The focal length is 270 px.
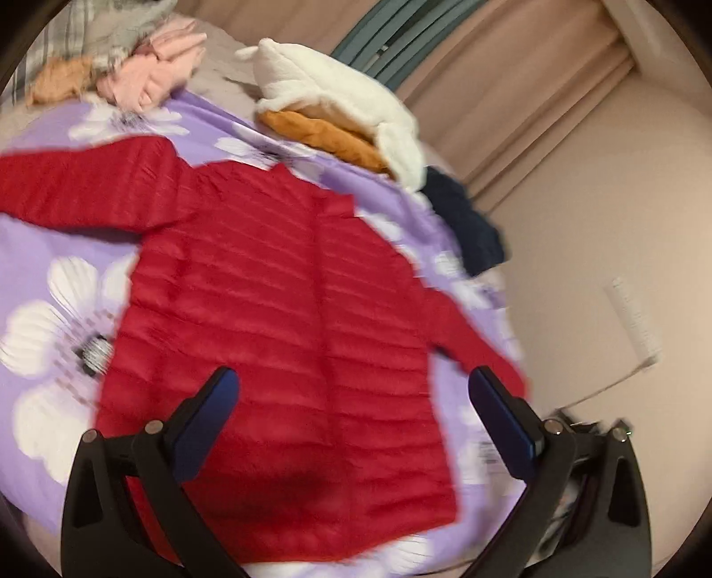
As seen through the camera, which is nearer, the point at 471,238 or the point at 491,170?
the point at 471,238

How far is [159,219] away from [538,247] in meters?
1.473

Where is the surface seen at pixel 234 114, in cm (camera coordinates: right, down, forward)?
(-26.3, -37.6, 45.6)

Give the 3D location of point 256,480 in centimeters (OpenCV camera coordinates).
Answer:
(-7.6, 14.6, 16.0)

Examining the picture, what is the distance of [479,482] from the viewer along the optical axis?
32.2 cm

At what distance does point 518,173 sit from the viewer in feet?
4.291

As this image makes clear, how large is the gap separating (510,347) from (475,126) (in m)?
1.126

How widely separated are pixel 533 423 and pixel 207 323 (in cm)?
25.6

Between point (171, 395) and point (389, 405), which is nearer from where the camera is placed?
point (171, 395)

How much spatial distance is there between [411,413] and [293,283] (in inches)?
8.83

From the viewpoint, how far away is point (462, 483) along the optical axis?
0.303m

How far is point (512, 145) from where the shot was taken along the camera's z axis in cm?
120.0

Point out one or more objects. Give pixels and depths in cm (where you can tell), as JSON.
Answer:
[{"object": "orange garment", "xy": [325, 134], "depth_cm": 50.6}, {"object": "beige wall", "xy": [601, 200]}, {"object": "white fleece", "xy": [338, 94], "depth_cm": 48.0}, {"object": "navy garment", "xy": [467, 227], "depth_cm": 66.8}, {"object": "red quilted puffer jacket", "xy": [285, 320], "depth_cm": 28.1}]

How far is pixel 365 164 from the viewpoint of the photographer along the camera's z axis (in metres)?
0.562

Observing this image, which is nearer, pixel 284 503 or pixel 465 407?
pixel 284 503

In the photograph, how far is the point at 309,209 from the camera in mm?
443

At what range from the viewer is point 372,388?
0.306 metres

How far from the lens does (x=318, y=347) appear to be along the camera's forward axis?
291mm
